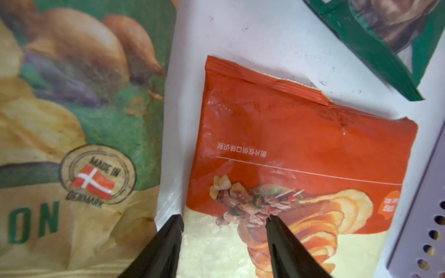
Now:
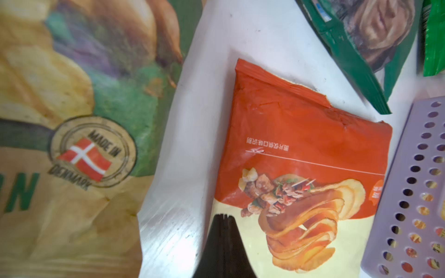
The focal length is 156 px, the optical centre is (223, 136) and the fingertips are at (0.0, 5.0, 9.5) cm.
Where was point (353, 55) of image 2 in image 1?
[365, 36]
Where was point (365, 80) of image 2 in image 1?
[385, 64]
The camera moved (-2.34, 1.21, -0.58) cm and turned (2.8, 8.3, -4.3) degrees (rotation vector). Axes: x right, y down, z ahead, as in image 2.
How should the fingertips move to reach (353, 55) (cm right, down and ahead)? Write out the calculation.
Same point in image 1: (365, 36)
Lens distortion: small
Without the rotation = (365, 36) rotated by (-2.8, -8.3, 4.3) degrees = (331, 65)
Parallax in x = 331 − 353 = -22 px
Pixels from centre = 331 − 223 = 108 px
Depth = (focal length × move right − pixels from centre × move ahead) ÷ parallax = (156 × (-2.34) − 108 × (-0.58)) ÷ (-22) = (-365.04 − (-62.64)) ÷ (-22) = -302.4 ÷ (-22) = 13.7 cm
Right of the camera ≈ 11.5 cm
Down from the camera ≈ -6.7 cm
Offset = (right, down, depth) − fingertips = (11.5, -6.7, 13.7) − (0.0, 5.0, 9.5) = (11.5, -11.7, 4.2) cm
Would closing now pinch that exact spot? no
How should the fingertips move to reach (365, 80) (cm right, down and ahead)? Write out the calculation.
Same point in image 1: (385, 64)
Lens distortion: small
Without the rotation = (385, 64) rotated by (-2.8, -8.3, 4.3) degrees = (345, 91)
Parallax in x = 345 − 365 = -20 px
Pixels from centre = 345 − 223 = 122 px
Depth = (focal length × move right − pixels from centre × move ahead) ÷ parallax = (156 × (-2.34) − 122 × (-0.58)) ÷ (-20) = (-365.04 − (-70.76)) ÷ (-20) = -294.28 ÷ (-20) = 14.7 cm
Right of the camera ≈ 13.5 cm
Down from the camera ≈ -4.9 cm
Offset = (right, down, depth) − fingertips = (13.5, -4.9, 14.7) − (0.0, 5.0, 9.5) = (13.5, -9.9, 5.2) cm
Would closing now pinch that exact spot? no
